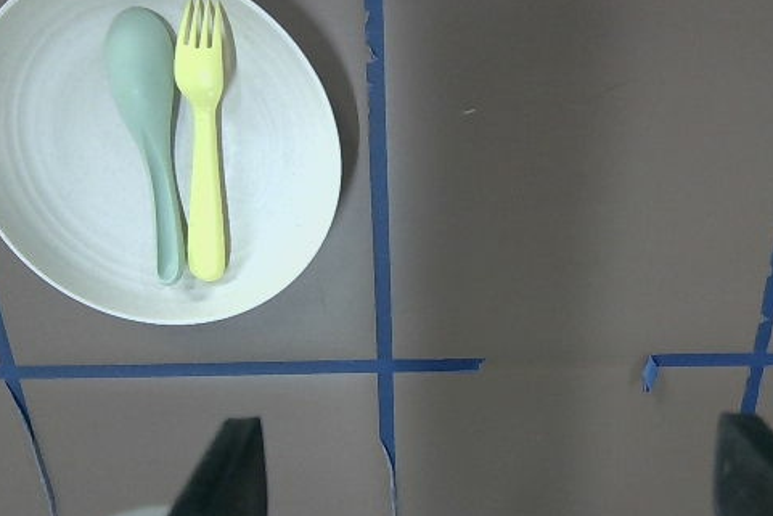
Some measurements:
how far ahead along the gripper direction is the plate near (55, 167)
26.7 centimetres

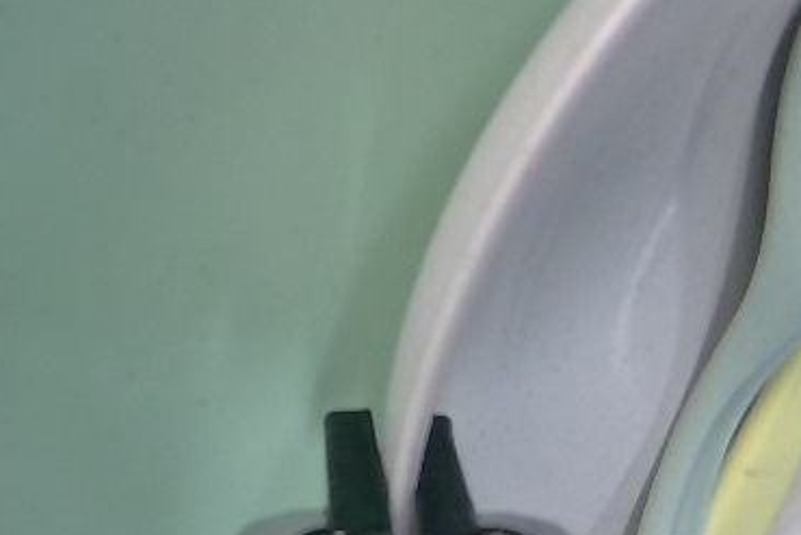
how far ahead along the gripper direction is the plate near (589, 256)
2.9 centimetres

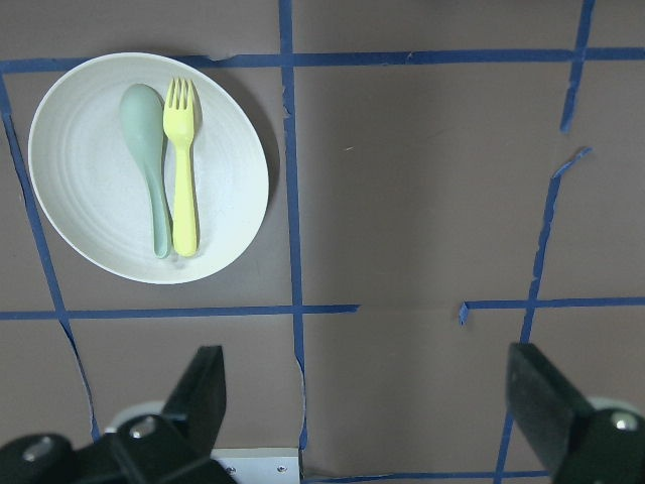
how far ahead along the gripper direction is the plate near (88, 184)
26.7 centimetres

